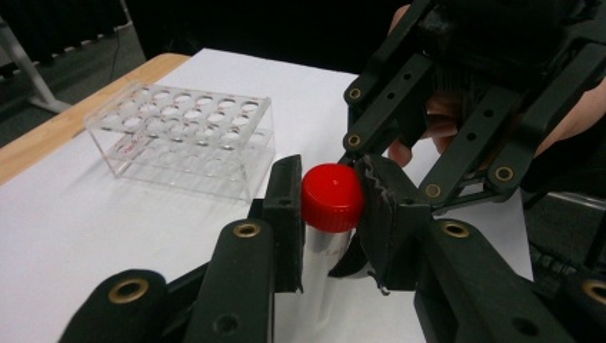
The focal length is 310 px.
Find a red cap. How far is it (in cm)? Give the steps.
Location: (333, 199)
Opposite edges: (332, 165), (332, 232)
Span in the image = 232 − 165 = 67 px
Real span ≈ 2.2 cm
Depth = focal length × real span ÷ span in the image = 310 × 2.2 ÷ 67 = 10.2 cm
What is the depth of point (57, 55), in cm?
190.5
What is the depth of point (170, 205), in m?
0.303
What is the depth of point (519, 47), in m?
0.111
